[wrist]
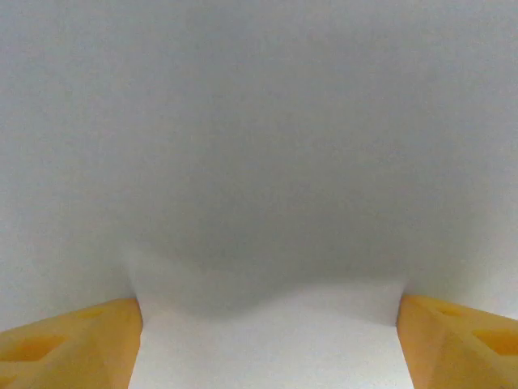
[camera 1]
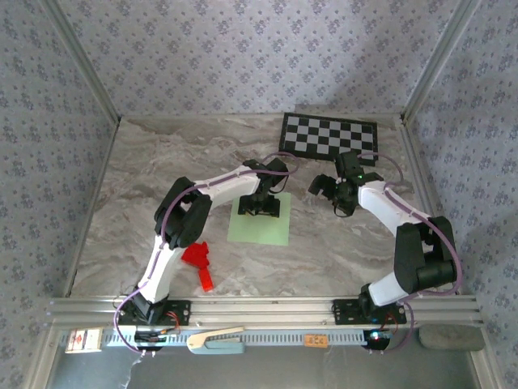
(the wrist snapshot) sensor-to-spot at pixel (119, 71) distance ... 7 cm
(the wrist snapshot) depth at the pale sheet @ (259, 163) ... 7 cm
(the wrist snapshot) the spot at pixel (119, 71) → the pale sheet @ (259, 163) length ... 4 cm
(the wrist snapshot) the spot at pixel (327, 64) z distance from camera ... 7 cm
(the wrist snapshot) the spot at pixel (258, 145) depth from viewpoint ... 7 cm
